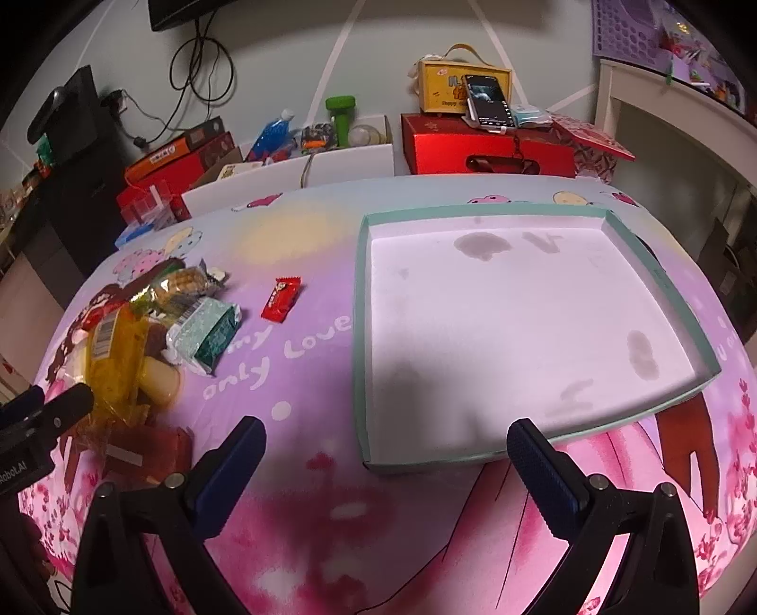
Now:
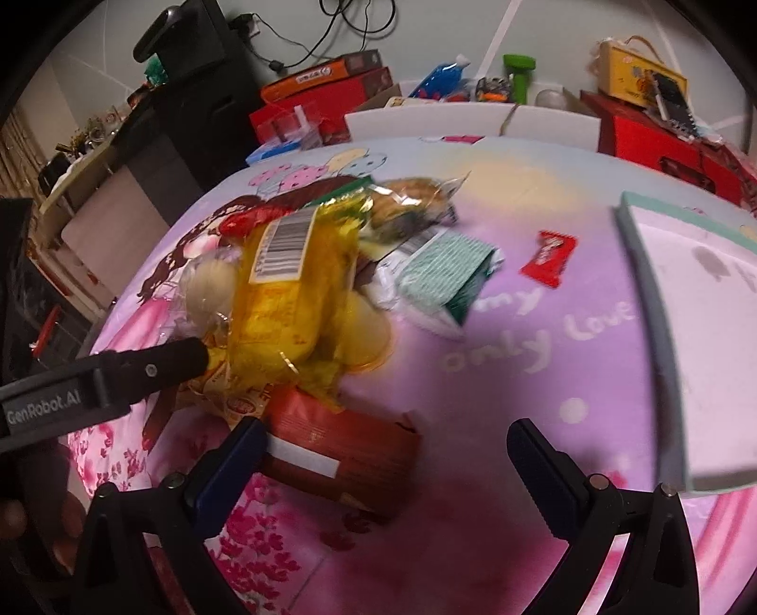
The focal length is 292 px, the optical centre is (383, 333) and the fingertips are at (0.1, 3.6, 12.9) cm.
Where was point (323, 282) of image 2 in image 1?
[126, 355]
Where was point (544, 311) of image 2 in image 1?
[270, 342]
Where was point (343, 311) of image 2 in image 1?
[141, 371]
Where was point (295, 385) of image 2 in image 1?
[123, 421]
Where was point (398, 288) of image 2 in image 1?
[176, 349]
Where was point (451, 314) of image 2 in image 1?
[200, 361]
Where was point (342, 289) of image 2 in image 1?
[139, 357]
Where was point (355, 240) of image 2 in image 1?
[147, 323]
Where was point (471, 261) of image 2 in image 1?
[213, 321]
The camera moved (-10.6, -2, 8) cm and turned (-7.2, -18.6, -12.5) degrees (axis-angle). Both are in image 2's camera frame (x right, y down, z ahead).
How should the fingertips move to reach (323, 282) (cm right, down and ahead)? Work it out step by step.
In image 1: (126, 355)
Lens distortion: too large to triangulate
Depth ≈ 11.8 cm
Right of the camera = (x - centre x) · depth / focal length = (323 - 383) · 11.8 / 292 = -2.4 cm
Down from the camera = (y - centre y) · depth / focal length = (282 - 333) · 11.8 / 292 = -2.1 cm
From the fingertips = (right, down, depth) - fingertips = (-2.4, -2.1, 11.8) - (0.1, 3.6, 12.9) = (-2.5, -5.7, -1.1) cm
Between the fingers? no
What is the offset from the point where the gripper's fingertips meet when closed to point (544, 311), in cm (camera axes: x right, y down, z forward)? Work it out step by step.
In image 1: (270, 342)
Lens distortion: too large to triangulate
Depth ≈ 15.2 cm
Right of the camera ≈ 9.4 cm
Down from the camera ≈ -1.3 cm
From the fingertips = (right, down, depth) - fingertips = (9.4, -1.3, 15.2) - (0.1, 3.6, 12.9) = (9.3, -4.9, 2.3) cm
Between the fingers? no
